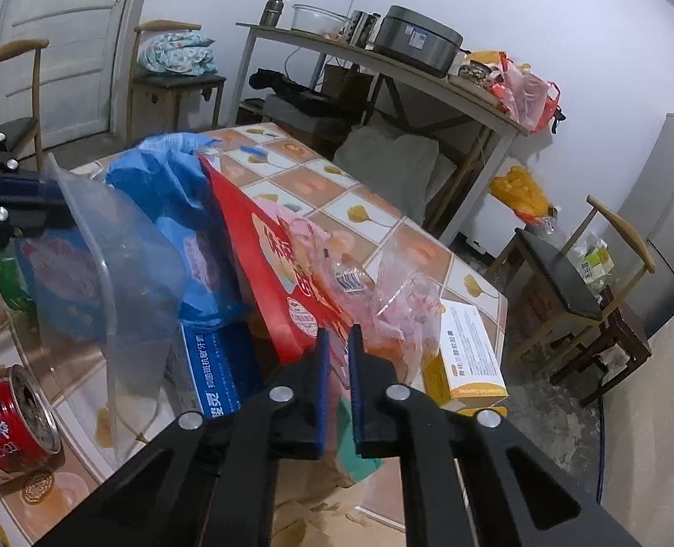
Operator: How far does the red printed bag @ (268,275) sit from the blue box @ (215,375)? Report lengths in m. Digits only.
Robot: 0.069
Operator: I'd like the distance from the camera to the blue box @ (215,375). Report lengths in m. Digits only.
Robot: 0.143
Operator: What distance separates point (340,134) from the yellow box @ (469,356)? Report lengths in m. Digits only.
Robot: 1.234
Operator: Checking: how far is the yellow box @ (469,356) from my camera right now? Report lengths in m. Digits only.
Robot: 0.249
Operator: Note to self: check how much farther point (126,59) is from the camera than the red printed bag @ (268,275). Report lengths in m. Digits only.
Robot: 0.860
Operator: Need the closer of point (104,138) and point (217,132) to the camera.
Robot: point (217,132)
